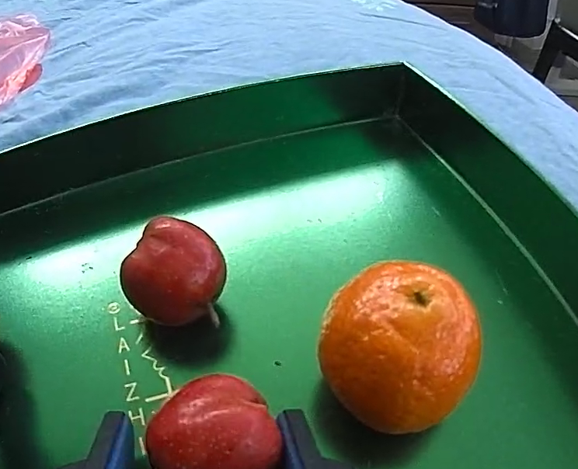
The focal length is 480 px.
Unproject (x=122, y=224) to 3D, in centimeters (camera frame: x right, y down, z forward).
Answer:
(-6.8, -0.5, 18.8)

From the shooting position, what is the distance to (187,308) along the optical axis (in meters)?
0.139

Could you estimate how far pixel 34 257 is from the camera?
0.175 meters

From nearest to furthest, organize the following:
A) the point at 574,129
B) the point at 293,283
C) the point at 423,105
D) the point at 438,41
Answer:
the point at 293,283 → the point at 423,105 → the point at 574,129 → the point at 438,41

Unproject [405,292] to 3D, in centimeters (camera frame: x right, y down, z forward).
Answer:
(2.9, 1.3, 11.4)

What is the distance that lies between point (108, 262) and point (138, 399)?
6.1cm

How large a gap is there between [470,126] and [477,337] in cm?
11.3

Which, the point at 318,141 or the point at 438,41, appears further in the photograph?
the point at 438,41

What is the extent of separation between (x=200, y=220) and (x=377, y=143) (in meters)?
0.097

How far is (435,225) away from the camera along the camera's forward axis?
0.618ft

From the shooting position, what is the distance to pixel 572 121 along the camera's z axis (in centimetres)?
26.5

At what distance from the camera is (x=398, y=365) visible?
0.106m

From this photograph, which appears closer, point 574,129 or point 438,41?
point 574,129

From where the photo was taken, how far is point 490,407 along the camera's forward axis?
13.2cm

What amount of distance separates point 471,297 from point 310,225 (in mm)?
67

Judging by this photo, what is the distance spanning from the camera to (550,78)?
150.9 centimetres

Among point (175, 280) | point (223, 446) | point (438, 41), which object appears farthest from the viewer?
point (438, 41)

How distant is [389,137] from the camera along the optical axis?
0.234 metres

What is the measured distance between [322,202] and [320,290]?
4.7cm

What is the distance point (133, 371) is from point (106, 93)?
0.640 feet

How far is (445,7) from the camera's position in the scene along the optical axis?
147.1 cm

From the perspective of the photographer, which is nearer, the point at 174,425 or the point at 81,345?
the point at 174,425

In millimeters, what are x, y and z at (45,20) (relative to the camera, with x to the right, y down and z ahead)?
(-253, -248, 443)
